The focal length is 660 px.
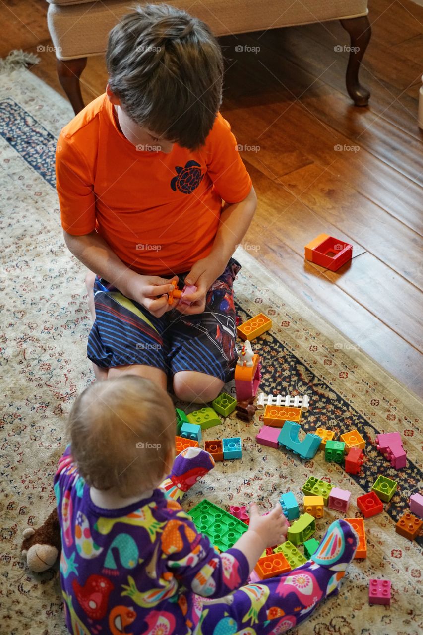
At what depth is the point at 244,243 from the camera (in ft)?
5.33

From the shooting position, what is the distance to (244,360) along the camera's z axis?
123cm

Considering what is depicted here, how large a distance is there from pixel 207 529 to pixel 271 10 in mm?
1426

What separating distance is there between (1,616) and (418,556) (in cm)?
66

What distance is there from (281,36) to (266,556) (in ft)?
6.16

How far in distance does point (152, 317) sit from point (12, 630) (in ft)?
1.91

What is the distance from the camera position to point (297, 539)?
3.50 ft

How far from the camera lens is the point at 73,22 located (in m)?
1.75

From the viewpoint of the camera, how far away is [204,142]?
975mm

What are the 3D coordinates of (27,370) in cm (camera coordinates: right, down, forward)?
(-39, 11, 138)

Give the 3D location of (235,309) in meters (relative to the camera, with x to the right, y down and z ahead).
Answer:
(0.05, -0.02, 1.45)

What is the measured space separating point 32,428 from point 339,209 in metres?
0.94

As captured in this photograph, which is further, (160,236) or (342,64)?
(342,64)

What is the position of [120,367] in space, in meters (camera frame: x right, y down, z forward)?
(-0.17, 0.09, 1.23)

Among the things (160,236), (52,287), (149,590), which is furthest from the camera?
(52,287)

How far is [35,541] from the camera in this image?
3.51 ft

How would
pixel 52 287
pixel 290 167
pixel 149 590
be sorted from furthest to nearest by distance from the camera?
pixel 290 167, pixel 52 287, pixel 149 590

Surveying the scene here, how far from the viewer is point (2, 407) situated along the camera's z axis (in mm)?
1312

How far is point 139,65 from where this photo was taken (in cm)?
93

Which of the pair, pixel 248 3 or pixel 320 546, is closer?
pixel 320 546

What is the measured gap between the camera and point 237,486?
3.79ft

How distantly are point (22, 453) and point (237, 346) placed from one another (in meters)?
0.48

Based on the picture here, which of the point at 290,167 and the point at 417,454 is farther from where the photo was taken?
the point at 290,167
